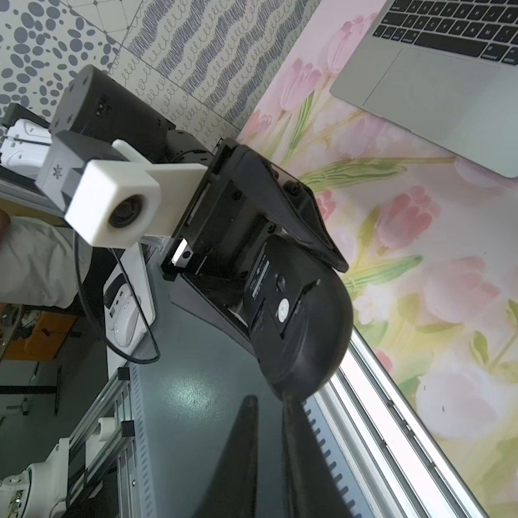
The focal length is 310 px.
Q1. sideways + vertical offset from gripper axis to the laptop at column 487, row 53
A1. 9.2 in to the right; 4.1 in up

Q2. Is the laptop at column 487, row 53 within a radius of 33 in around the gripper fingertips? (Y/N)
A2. Y

